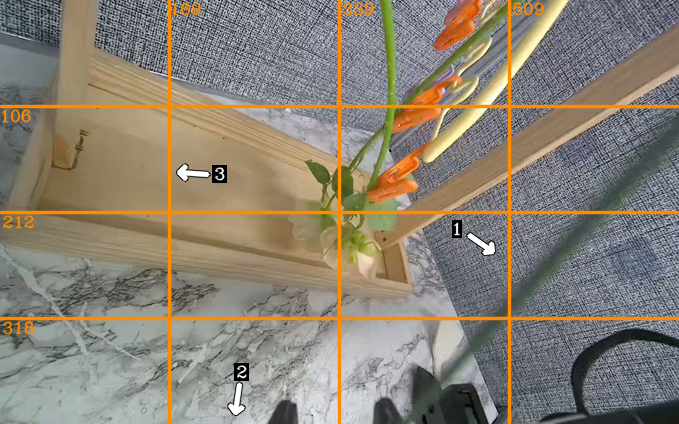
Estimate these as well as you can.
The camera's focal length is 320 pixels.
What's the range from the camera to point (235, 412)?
0.360 meters
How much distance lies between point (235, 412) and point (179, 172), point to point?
0.300 meters
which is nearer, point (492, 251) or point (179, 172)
point (179, 172)
